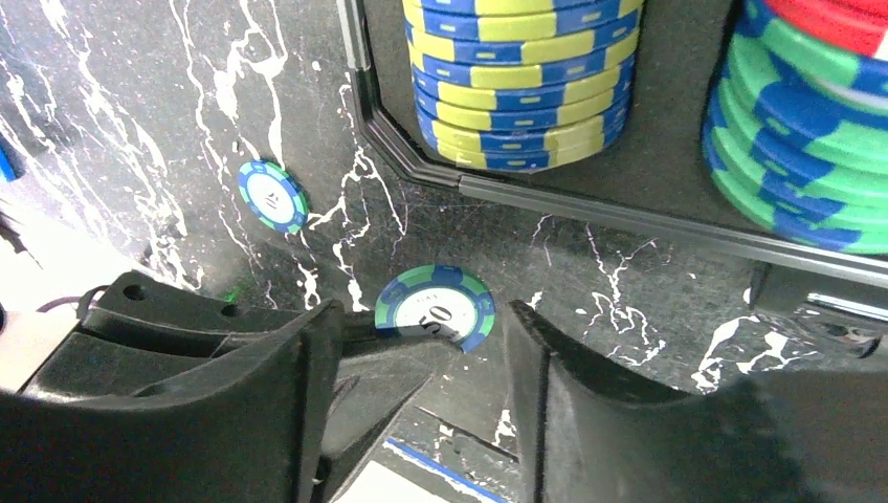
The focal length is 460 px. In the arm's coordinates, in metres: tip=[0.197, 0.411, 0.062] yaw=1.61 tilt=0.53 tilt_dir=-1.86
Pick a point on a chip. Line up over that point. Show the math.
Chip: pixel (436, 301)
Where the gripper would land: (420, 309)
Offset right in the image ≈ 0.004 m
Offset up in the image ≈ 0.004 m
Image right, in the arm's axes = (cos(yaw), sin(yaw)) = (cos(1.61), sin(1.61)) = (-0.039, 0.999)
Image up, in the arm's axes = (-sin(yaw), cos(yaw)) = (-0.999, -0.039)
Move = offset right * image right + offset up * image up = 0.004 * (-0.039, 0.999) + 0.004 * (-0.999, -0.039) = (-0.004, 0.004) m
New position = tip + move = (0.197, 0.411) + (-0.004, 0.004) = (0.193, 0.415) m
Distance to move = sqrt((-0.004)^2 + 0.004^2) = 0.006 m
Already lined up (within 0.02 m)? 0.006 < 0.02, so yes
